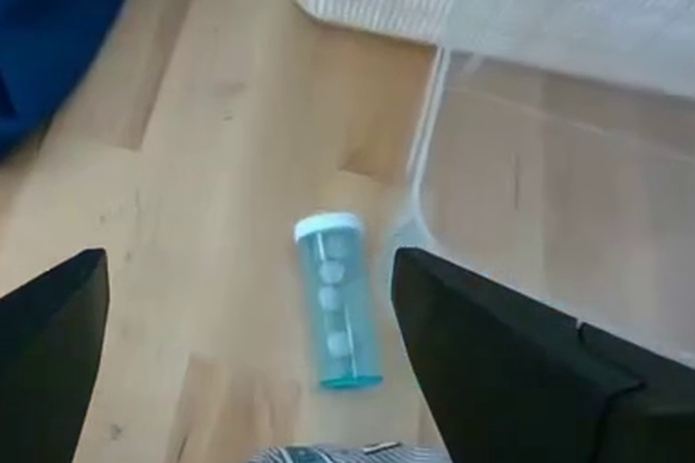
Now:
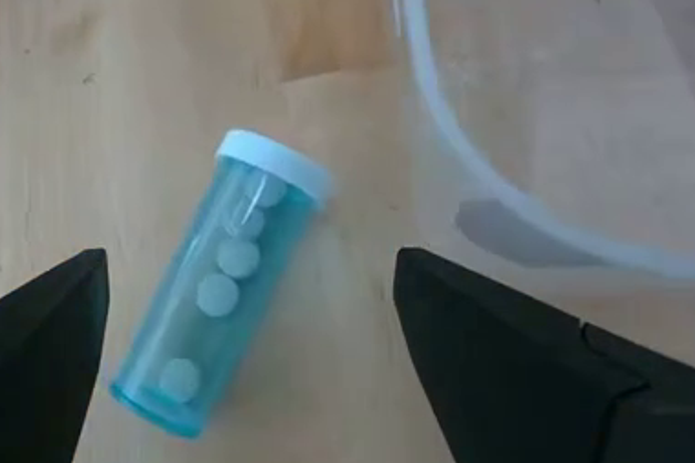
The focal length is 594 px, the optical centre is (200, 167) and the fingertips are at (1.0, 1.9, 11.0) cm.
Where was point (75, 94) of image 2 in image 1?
[218, 123]
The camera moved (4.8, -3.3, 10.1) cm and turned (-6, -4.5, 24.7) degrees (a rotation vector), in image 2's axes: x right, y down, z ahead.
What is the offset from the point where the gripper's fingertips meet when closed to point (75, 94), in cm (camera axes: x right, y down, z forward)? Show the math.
Match in image 1: (218, 123)
Lens distortion: small
Corrected for the turn = (218, 123) rotated by (6, 4.5, -24.7) degrees = (230, 48)
Shift in x = 230 - 75 = 155 px
Pixels from centre = 230 - 200 = 30 px
Depth = (focal length × move right - pixels from centre × move ahead) / shift = (594 × 4.8 - 30 × 10.1) / 155 = (2851.2 - 303) / 155 = 2548.2 / 155 = 16.4 cm
Right of the camera = (x - centre x) × depth / focal length = (75 - 200) × 16.4 / 594 = -3.5 cm
Down from the camera = (y - centre y) × depth / focal length = (94 - 167) × 16.4 / 594 = -2.0 cm
Offset = (right, down, depth) - fingertips = (-3.5, -2.0, 16.4) - (1.0, 1.9, 11.0) = (-4.5, -3.9, 5.4) cm
Between the fingers? no
